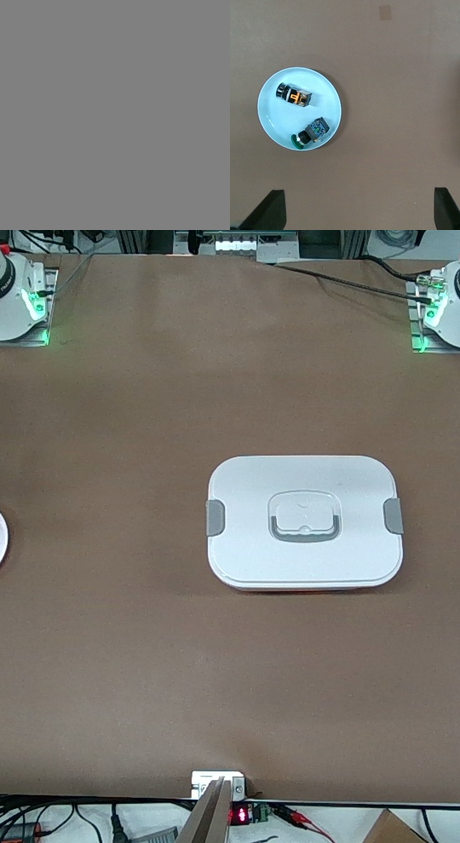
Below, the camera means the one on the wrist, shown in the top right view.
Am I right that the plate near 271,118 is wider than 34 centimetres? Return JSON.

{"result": false}

